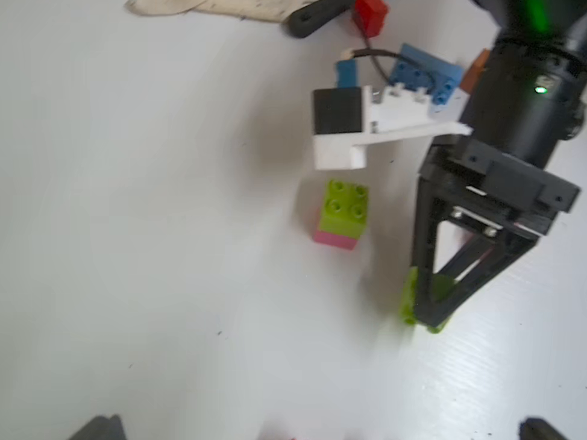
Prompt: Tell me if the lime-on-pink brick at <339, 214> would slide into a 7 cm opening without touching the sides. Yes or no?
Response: yes

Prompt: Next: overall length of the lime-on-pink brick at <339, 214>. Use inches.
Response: about 1.9 in

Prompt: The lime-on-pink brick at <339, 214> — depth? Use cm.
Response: about 28.0 cm

